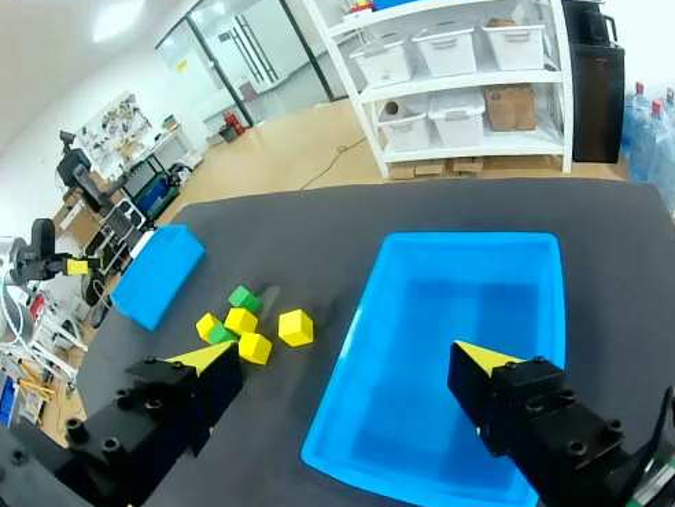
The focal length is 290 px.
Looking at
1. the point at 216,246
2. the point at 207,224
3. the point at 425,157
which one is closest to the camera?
the point at 216,246

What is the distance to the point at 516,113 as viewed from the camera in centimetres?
116.7

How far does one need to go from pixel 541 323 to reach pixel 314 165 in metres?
2.179

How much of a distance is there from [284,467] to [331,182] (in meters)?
1.853

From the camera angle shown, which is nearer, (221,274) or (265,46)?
(221,274)

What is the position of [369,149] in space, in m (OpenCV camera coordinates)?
(0.231, -0.769, 2.036)

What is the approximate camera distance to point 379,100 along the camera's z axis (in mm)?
1463

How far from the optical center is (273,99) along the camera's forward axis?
3.557 metres

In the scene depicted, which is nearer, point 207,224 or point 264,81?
point 207,224

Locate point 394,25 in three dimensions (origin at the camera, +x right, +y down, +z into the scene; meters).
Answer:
(0.322, -1.385, 1.338)

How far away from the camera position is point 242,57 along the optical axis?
122.28 inches

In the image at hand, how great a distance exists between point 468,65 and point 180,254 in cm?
134.9

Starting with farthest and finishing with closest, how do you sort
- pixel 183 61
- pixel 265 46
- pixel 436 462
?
1. pixel 183 61
2. pixel 265 46
3. pixel 436 462

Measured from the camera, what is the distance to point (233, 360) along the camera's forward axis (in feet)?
0.337

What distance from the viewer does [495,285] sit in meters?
0.273

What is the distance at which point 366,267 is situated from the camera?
0.378 m

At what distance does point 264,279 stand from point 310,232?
10.8 cm

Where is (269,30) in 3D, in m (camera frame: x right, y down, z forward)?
(-0.888, -2.710, 2.724)

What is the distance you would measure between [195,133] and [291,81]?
1.928 m

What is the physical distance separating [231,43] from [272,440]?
4263 millimetres

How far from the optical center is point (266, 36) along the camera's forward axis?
2801 mm

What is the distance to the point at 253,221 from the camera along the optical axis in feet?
1.926

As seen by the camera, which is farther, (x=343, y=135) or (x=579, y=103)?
(x=343, y=135)
